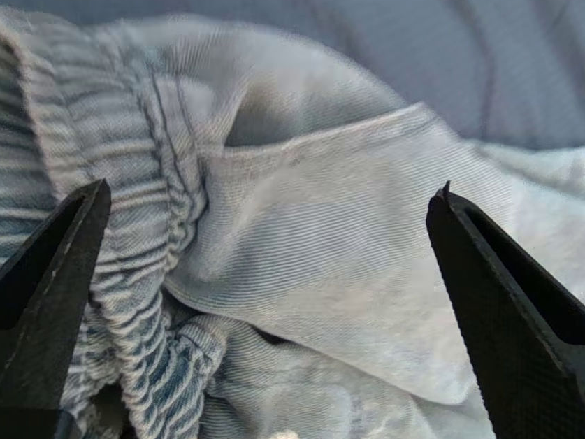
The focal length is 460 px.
Tell which is farther away: the spot at (402, 54) or the spot at (581, 238). Between the spot at (402, 54) and the spot at (581, 238), the greater distance from the camera belongs to the spot at (581, 238).
Check: the spot at (424, 44) nearer than 400 millimetres to camera? Yes.
Distance of the spot at (172, 9) from the lens? From where the picture was taken, the spot at (172, 9) is about 202 millimetres away.
Which of the two, the spot at (253, 253) or the spot at (453, 110), is further from the camera? Of the spot at (253, 253) and the spot at (453, 110), the one with the larger depth is the spot at (453, 110).
In three-dimensional space, how far apart are the spot at (453, 110) and the spot at (172, 9)? The real-world distance between the spot at (453, 110) and the spot at (172, 9) is approximately 212 millimetres.
Let me know the depth of the spot at (516, 125). The picture puts the spot at (516, 125) at a depth of 359 millimetres.
